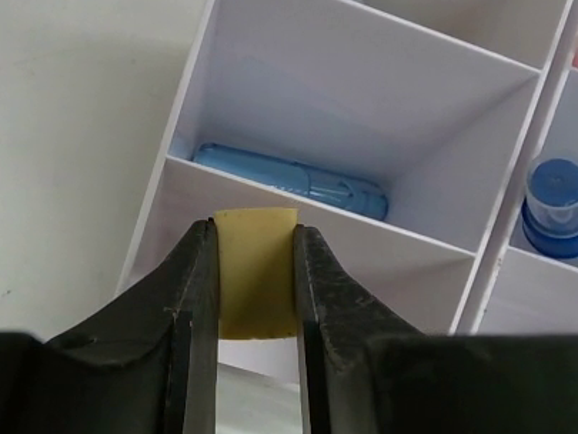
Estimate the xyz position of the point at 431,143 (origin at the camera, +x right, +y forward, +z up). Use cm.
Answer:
(5.2, 20.1, 2.7)

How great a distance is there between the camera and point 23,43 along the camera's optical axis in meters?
0.240

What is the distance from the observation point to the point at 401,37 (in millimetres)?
152

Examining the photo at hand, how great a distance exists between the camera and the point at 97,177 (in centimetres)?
23.3

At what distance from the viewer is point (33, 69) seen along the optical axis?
9.36 inches

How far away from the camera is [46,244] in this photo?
0.221 m

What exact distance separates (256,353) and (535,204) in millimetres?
123

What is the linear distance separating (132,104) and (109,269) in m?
0.073

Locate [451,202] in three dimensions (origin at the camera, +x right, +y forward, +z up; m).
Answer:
(0.053, 0.182, 0.005)

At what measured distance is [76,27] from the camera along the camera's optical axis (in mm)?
247

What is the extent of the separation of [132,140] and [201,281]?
149 millimetres

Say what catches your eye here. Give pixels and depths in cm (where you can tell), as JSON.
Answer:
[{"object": "clear blue-capped bottle", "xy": [563, 207]}, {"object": "blue highlighter", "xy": [289, 182]}, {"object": "tan eraser", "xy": [257, 279], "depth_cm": 13.8}]

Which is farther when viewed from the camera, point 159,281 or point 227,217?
point 227,217

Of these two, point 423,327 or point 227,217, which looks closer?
point 227,217

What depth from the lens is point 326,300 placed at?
0.094 m

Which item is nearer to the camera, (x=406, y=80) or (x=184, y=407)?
(x=184, y=407)

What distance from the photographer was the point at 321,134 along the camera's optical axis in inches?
8.39

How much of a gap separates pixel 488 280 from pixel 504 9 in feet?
0.293
